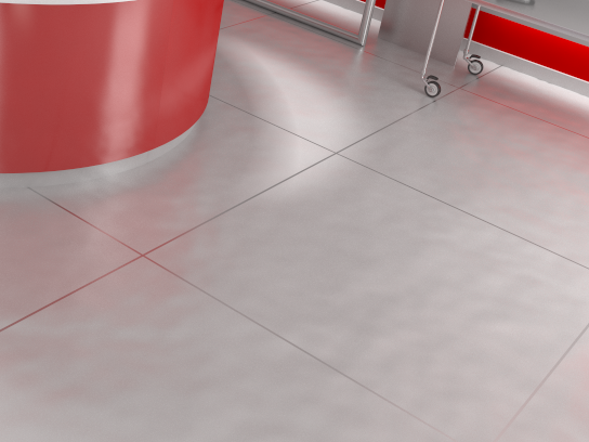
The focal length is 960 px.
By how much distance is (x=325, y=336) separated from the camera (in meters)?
3.64

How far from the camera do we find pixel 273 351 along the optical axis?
3.50 metres

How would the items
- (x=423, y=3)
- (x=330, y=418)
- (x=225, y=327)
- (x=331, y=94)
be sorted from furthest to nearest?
(x=423, y=3), (x=331, y=94), (x=225, y=327), (x=330, y=418)

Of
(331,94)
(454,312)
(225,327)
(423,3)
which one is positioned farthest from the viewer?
(423,3)

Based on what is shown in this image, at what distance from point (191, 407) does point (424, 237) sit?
1652 millimetres

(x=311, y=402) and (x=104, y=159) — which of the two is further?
(x=104, y=159)

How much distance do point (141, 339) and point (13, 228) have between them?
2.76 ft

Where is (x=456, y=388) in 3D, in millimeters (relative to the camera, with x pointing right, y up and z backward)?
(571, -591, -3535)

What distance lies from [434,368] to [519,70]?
140 inches

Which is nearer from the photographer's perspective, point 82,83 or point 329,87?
point 82,83

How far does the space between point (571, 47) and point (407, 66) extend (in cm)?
108

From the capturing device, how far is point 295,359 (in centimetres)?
349

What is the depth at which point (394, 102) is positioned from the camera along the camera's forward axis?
18.9 feet

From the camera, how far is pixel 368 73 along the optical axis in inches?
241

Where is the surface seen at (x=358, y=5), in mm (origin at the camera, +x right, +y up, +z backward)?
(481, 1604, -7138)

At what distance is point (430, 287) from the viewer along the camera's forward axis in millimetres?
4074

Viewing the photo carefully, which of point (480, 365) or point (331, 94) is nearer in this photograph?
point (480, 365)

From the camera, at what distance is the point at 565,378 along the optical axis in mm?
3716

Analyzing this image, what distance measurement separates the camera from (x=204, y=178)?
4518mm

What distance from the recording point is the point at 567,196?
5.08 metres

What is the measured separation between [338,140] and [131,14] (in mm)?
1578

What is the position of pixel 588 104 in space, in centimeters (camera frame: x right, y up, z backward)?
(188, 75, -632)

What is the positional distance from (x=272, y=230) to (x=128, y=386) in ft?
4.06
